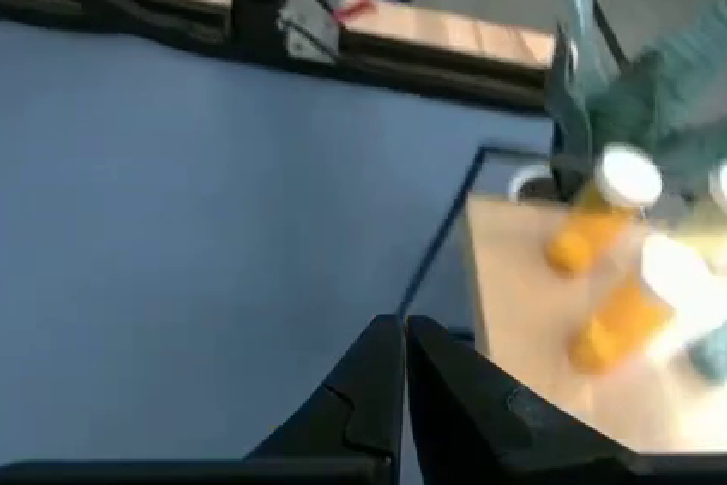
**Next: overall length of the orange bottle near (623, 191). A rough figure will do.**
Roughly 6 centimetres.

